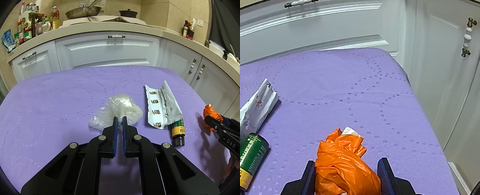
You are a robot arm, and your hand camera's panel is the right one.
Could you tell me how far apart the crumpled orange plastic bag at x=346, y=182 and point x=246, y=47 really are? Give it in centimetres. Round it. Answer in JSON. -> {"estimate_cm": 70}
Check: point x=437, y=28 nearer than 39 cm to camera? Answer in JSON. -> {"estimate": false}
How far does the camera sit from the crumpled orange plastic bag at x=346, y=182? Give it in centimetres. Round it. Answer in JSON. -> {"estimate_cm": 9}
How far away does point x=349, y=31 sit from the point where this was shot? Give it in centimetres. Round it. Answer in JSON. -> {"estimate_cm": 70}
Find the depth of point x=288, y=15. Give it in centimetres. Round it. Answer in JSON. -> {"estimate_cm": 58}
From the camera, how far is point x=246, y=47? Give it in centimetres. Round it. Answer in JSON. -> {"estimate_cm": 59}
What's the range from the camera to point x=377, y=87? Give it in centimetres. Round it. Answer in JSON. -> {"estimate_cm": 24}
Report the depth value at point x=329, y=149. Give it in centimetres. Round it. Answer in JSON. -> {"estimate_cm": 11}
